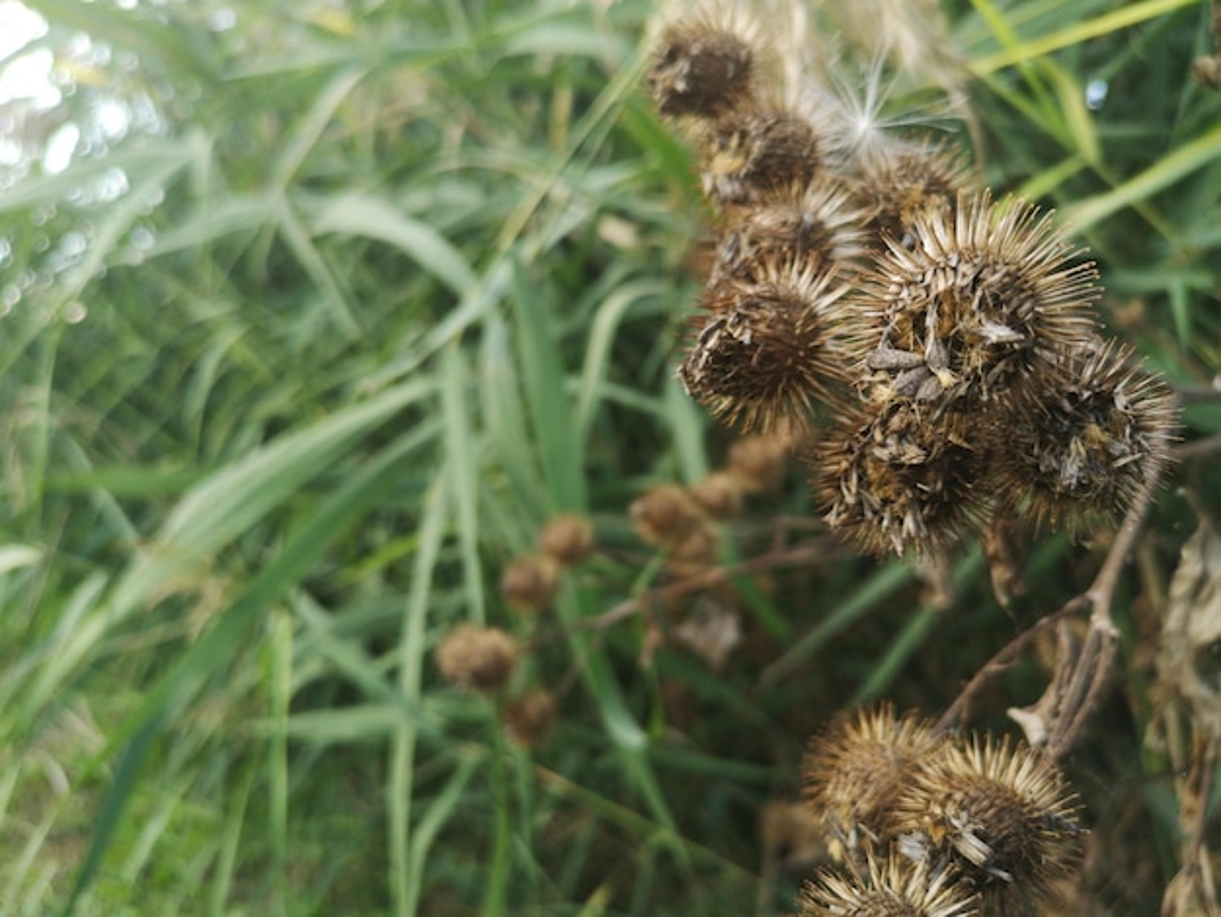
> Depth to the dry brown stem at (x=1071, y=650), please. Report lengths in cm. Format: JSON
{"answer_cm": 26.0}
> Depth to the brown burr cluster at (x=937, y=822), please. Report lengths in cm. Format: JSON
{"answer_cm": 22.7}
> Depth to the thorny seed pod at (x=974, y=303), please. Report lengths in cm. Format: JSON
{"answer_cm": 21.8}
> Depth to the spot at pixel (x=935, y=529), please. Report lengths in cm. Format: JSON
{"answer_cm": 22.8}
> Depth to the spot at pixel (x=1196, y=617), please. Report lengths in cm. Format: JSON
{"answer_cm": 27.3}
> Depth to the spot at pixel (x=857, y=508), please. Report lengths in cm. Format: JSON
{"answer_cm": 23.3}
